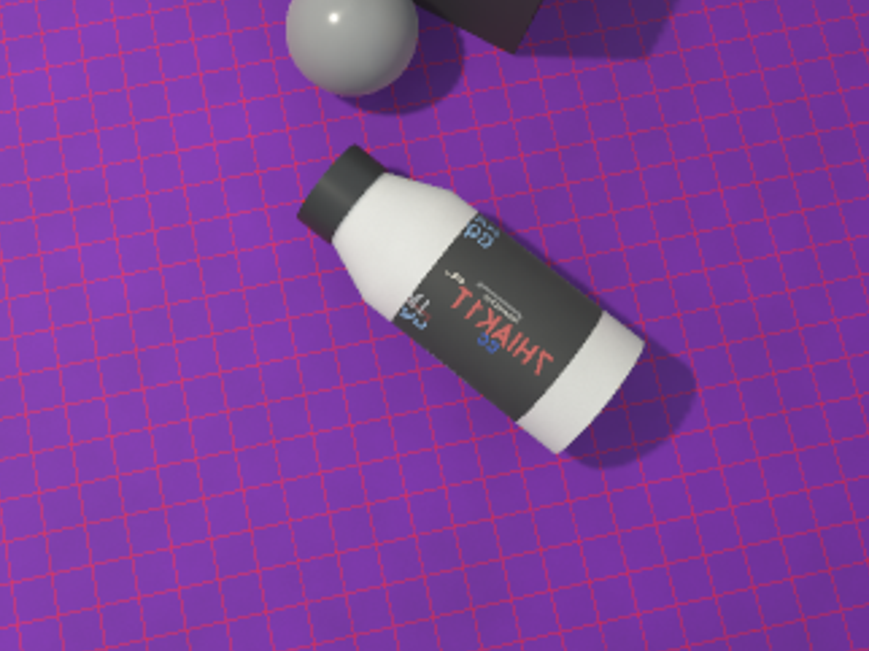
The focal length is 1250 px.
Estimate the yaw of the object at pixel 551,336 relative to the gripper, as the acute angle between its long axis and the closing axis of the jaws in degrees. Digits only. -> 38
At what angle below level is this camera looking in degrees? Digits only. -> 81
